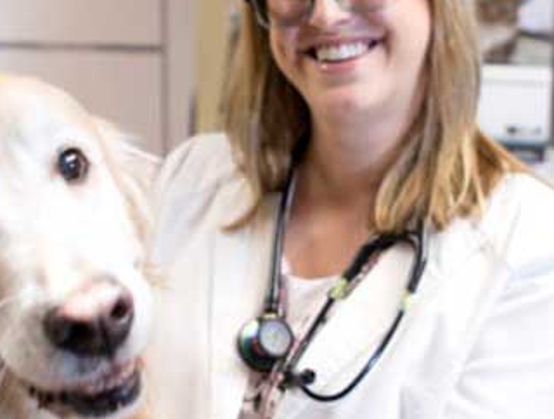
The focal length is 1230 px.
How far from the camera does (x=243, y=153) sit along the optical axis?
1533 mm

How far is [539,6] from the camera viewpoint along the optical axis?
2496 mm

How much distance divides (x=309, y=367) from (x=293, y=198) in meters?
0.27

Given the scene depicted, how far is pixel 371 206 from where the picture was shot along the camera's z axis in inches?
56.6

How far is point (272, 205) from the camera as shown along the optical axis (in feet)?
4.90

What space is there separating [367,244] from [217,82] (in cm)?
243

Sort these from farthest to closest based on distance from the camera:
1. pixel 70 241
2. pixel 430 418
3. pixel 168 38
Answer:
pixel 168 38 > pixel 430 418 > pixel 70 241

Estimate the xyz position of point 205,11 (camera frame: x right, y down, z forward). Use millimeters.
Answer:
(-221, -605, 3807)

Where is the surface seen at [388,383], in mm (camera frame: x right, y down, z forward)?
(117, 183, 1296)

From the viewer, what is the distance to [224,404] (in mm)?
1344

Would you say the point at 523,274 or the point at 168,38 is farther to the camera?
the point at 168,38

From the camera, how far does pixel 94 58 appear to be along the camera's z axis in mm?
5731

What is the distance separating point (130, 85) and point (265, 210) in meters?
4.32

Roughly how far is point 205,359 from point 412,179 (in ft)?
1.01

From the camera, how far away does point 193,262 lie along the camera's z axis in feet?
4.72

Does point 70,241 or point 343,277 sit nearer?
point 70,241

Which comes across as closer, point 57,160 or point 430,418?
point 57,160

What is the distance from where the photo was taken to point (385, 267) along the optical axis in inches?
53.6

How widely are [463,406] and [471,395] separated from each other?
0.01 metres

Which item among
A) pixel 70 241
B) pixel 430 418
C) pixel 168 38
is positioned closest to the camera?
pixel 70 241

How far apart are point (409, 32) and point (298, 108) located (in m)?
0.23

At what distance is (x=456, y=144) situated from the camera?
1.40 meters

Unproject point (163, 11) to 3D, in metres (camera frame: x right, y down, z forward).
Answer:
(-0.52, -0.90, 5.63)
